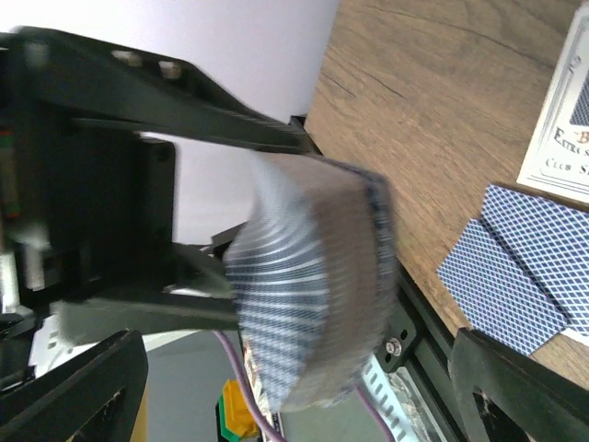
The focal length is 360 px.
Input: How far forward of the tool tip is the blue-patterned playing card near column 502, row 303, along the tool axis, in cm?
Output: ~11.7 cm.
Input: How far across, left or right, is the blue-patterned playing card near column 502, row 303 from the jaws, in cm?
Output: 13.3 cm to the right.
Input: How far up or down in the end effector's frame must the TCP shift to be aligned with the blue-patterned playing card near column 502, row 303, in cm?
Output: 7.5 cm down.
